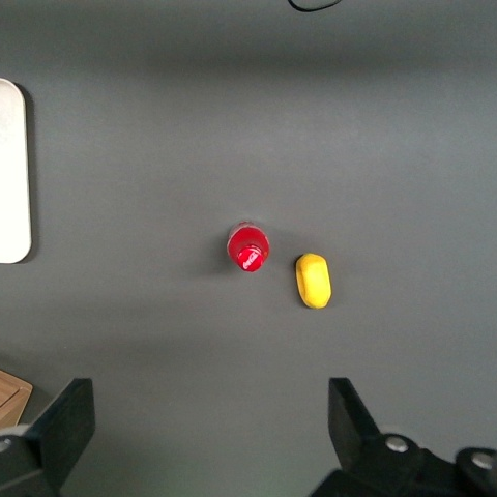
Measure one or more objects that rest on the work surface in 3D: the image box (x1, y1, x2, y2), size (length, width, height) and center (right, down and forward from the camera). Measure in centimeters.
- red bottle: [227, 222, 269, 272], [4.4, 4.2, 18.4], [-0.3, -1.2, 50.9] cm
- yellow object: [296, 254, 331, 309], [7.5, 4.3, 4.9], [9.3, 4.5, 59.1] cm

